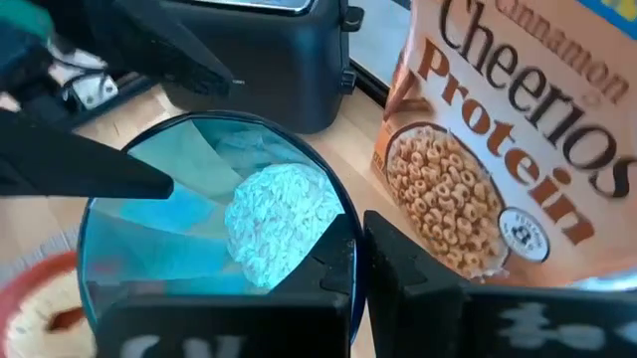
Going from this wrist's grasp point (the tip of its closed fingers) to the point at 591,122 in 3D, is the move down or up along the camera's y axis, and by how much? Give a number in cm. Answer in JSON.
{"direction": "up", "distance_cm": 4.6}

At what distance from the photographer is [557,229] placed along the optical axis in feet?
0.676

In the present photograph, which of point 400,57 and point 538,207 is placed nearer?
point 538,207

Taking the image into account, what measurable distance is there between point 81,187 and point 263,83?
0.970 ft

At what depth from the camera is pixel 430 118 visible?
11.25 inches

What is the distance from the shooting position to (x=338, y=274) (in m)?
0.064

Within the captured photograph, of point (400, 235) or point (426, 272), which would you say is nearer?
point (426, 272)

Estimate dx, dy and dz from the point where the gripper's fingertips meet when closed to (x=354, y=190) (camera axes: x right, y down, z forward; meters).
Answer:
(0.036, -0.004, 0.300)

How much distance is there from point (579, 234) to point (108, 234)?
0.249m

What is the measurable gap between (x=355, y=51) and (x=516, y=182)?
35.9cm

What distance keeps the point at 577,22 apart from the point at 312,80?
24.4 centimetres

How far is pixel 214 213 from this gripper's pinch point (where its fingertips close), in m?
0.063

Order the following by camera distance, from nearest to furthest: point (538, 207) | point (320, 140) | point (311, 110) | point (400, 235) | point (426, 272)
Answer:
point (426, 272) → point (400, 235) → point (538, 207) → point (311, 110) → point (320, 140)

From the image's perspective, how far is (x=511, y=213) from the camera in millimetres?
240

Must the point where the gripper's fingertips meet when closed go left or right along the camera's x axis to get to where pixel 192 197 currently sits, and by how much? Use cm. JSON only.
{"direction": "left", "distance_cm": 6.3}

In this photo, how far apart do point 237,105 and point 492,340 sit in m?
0.411

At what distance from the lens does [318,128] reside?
42.2cm

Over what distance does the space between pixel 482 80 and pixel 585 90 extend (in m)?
0.067

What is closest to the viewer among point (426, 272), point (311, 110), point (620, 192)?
point (426, 272)

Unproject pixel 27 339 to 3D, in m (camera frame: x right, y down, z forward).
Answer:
(-0.294, 0.164, 0.324)

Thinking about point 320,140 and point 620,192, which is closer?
point 620,192

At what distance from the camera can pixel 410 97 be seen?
29.9 centimetres

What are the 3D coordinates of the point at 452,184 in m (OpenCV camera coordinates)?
(0.122, 0.005, 0.291)

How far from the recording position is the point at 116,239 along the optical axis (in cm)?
12.8

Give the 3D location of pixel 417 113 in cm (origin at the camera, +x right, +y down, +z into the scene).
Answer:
(9.3, -6.0, 29.9)

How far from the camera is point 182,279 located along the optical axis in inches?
5.15

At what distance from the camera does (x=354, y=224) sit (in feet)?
0.306
